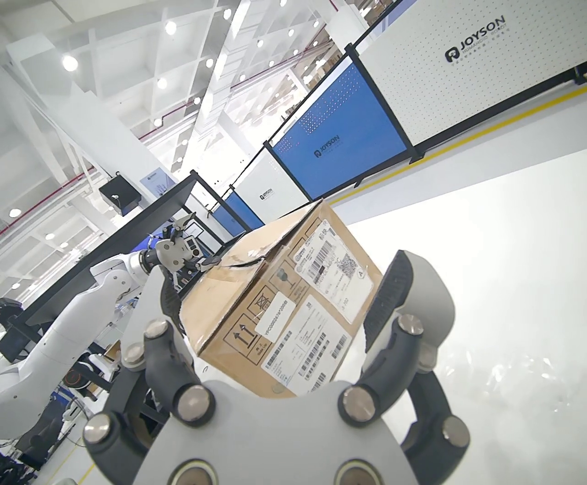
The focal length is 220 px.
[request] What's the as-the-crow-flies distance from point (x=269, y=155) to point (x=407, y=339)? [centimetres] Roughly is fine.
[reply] Straight-line distance, point (x=269, y=155) to point (x=407, y=339): 324 centimetres.
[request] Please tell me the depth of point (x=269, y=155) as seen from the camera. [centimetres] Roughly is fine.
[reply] The depth of point (x=269, y=155) is 304 centimetres.
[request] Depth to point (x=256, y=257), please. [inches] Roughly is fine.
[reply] In camera coordinates, point (x=256, y=257) has a depth of 11 inches.
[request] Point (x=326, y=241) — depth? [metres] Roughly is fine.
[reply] Point (x=326, y=241) lies at roughly 0.29 metres from the camera.
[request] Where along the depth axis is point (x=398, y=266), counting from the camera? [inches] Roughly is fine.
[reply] Point (x=398, y=266) has a depth from the camera of 4 inches.
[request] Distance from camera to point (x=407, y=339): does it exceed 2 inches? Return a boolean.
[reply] true
